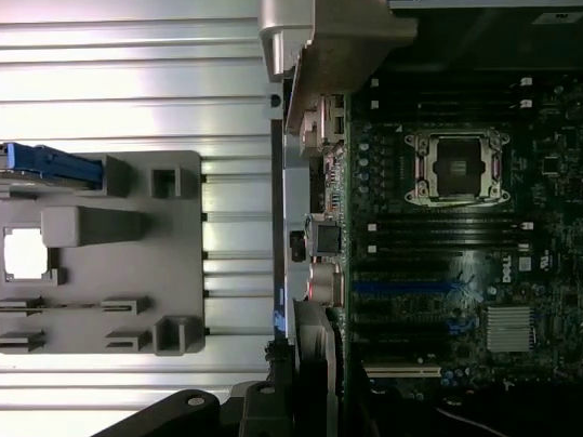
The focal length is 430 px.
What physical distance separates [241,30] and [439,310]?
0.345m

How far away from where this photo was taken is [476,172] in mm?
414

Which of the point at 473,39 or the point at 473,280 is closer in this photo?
the point at 473,39

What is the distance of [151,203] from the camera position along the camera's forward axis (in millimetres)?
436

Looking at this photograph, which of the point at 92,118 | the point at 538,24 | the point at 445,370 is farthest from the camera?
the point at 92,118

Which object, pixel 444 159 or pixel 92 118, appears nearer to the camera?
pixel 444 159

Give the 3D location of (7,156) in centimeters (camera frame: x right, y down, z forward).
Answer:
(-19.4, -4.2, 28.9)

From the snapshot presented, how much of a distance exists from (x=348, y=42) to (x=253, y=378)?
396 millimetres

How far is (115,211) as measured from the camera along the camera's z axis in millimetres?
375

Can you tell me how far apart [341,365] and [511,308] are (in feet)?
1.148

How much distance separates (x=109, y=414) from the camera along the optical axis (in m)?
0.441

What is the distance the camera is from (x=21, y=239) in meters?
0.423

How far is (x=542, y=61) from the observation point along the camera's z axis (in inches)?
15.39

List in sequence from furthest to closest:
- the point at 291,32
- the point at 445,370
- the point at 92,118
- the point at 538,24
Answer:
the point at 92,118
the point at 445,370
the point at 538,24
the point at 291,32

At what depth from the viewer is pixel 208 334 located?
44.1 cm

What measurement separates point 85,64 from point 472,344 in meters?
0.487

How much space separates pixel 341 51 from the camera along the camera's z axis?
0.362 ft

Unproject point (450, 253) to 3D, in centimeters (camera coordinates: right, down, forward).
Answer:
(15.6, 3.5, 41.5)

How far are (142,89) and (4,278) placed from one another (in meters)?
0.238

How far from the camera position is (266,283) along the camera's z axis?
43.8 centimetres

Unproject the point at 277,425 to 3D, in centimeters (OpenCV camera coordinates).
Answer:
(-0.3, 4.3, 8.7)

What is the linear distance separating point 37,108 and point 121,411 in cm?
33.2

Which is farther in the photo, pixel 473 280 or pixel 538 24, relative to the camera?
pixel 473 280
